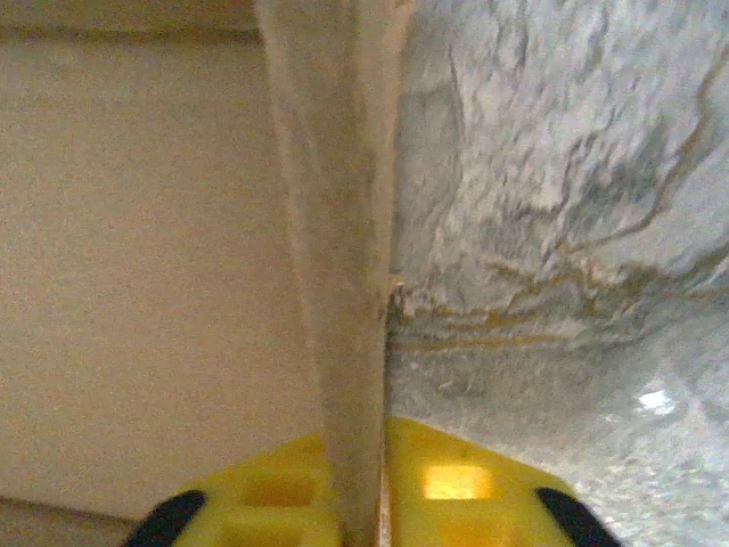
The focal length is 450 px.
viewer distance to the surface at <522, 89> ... 2.8 inches.
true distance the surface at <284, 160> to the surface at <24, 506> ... 7.8 inches.
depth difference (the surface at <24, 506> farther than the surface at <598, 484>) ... 3.6 inches.
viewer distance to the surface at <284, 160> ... 3.5 inches.
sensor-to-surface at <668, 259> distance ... 2.8 inches.
